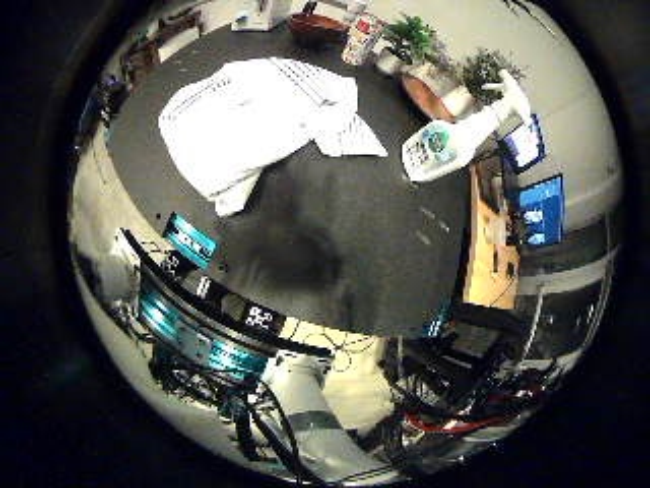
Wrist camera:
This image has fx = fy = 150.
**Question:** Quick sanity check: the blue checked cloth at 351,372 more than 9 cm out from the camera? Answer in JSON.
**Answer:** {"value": null}

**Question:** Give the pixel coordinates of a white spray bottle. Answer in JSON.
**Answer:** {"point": [451, 139]}

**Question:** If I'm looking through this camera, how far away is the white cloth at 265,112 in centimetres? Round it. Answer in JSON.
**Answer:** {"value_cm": 21}

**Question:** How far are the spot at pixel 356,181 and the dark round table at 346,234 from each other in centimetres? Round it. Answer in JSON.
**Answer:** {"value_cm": 10}

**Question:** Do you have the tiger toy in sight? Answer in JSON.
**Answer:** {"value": false}

